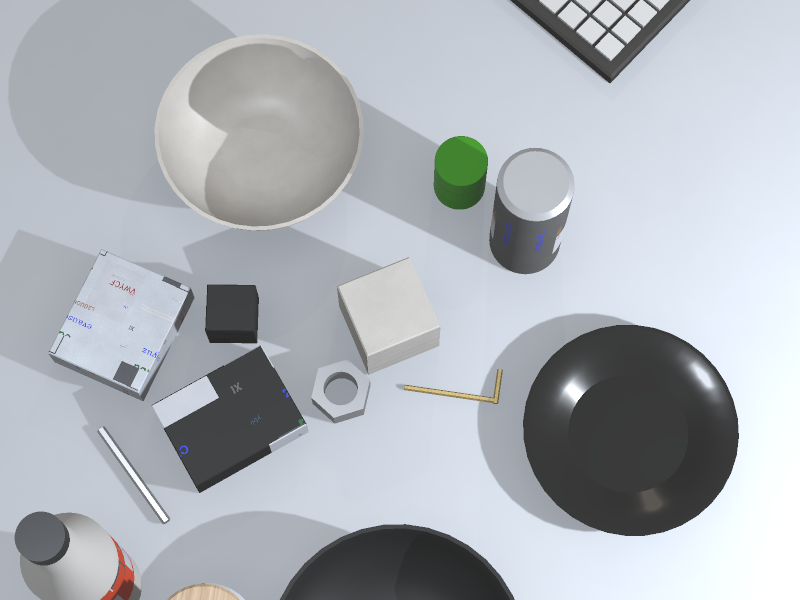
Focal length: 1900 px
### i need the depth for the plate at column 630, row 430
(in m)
1.38

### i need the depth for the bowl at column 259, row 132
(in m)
1.44

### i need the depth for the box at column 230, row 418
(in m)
1.36

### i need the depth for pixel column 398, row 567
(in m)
1.34

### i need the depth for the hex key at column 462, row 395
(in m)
1.39

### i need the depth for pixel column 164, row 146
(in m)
1.40

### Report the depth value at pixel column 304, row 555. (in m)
1.36

